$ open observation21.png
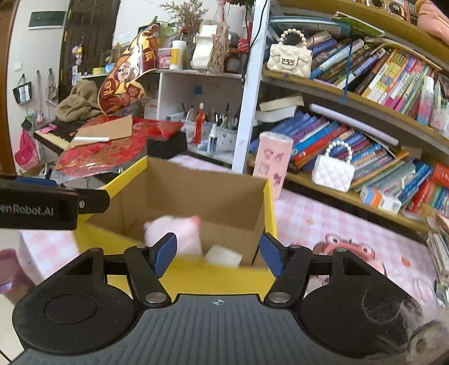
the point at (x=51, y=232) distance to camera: 12 inches.
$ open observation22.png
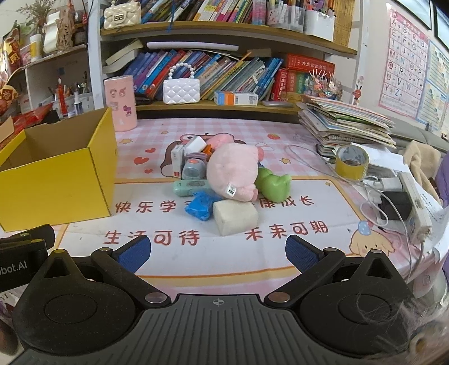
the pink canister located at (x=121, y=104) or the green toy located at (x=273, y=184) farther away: The pink canister.
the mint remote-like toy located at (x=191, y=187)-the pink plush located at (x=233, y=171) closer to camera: The pink plush.
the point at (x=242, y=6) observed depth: 20 inches.
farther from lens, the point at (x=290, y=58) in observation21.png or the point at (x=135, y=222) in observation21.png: The point at (x=290, y=58) in observation21.png.
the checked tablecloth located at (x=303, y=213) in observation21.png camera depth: 19 inches.
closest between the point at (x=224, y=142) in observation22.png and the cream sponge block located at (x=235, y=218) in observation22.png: The cream sponge block located at (x=235, y=218) in observation22.png.
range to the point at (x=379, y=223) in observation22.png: 11 inches.
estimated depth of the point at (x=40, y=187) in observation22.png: 9 inches.
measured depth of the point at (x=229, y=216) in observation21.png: 16 inches.
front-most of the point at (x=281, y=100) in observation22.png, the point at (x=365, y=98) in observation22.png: The point at (x=281, y=100) in observation22.png.
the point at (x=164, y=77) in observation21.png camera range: 30 inches.
